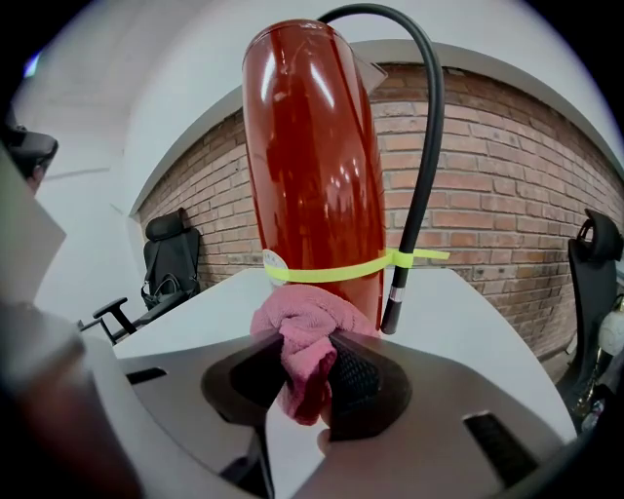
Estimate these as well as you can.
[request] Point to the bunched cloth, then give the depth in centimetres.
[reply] <303, 336>, 8.7cm
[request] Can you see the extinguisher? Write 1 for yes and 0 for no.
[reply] 1
